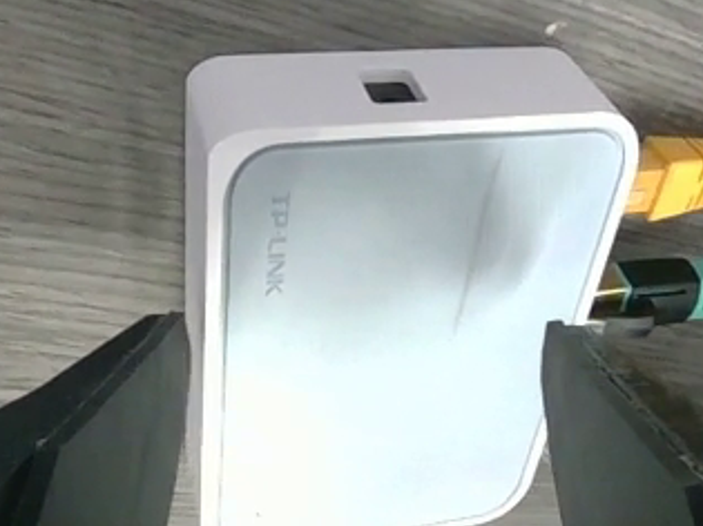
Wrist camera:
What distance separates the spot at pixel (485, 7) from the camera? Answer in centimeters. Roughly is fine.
15

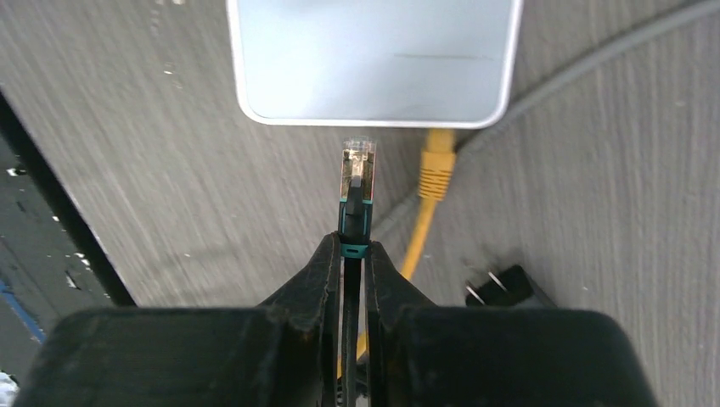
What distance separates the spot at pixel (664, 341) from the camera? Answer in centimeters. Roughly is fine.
20

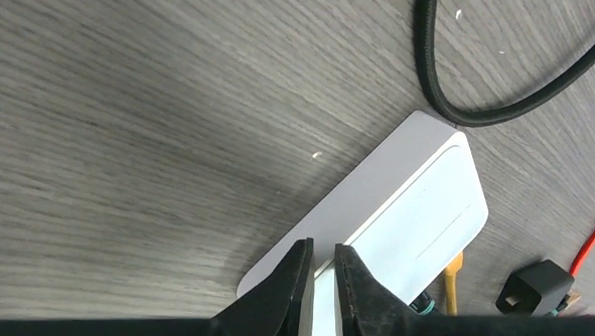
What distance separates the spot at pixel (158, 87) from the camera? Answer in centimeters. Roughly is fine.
11

